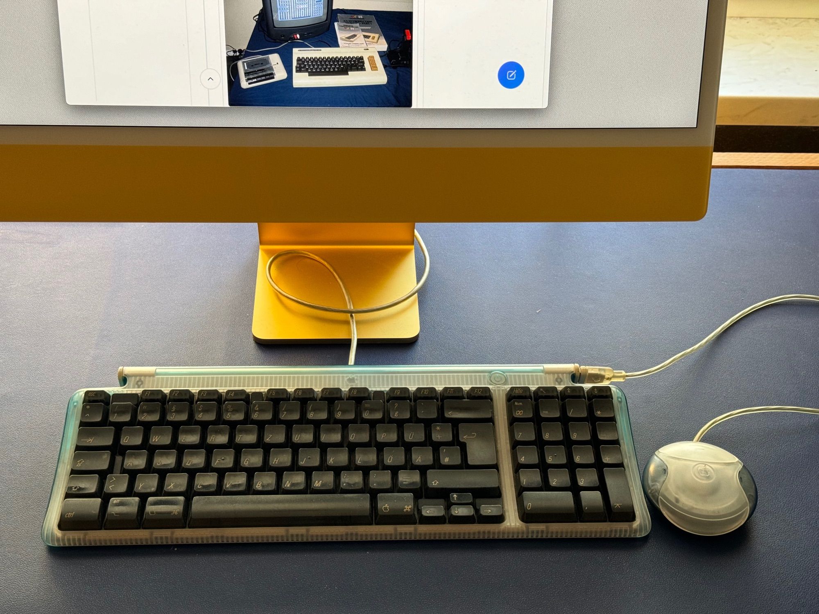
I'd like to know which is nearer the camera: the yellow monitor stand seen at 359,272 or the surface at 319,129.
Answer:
the surface at 319,129
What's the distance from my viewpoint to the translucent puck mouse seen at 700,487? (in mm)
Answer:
about 758 mm
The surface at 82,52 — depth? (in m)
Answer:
about 0.778 m
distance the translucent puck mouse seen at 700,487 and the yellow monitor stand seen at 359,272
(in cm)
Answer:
about 33.5 cm
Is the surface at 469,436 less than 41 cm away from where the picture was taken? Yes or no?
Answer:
no
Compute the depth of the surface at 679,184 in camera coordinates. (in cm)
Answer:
about 83.5 cm
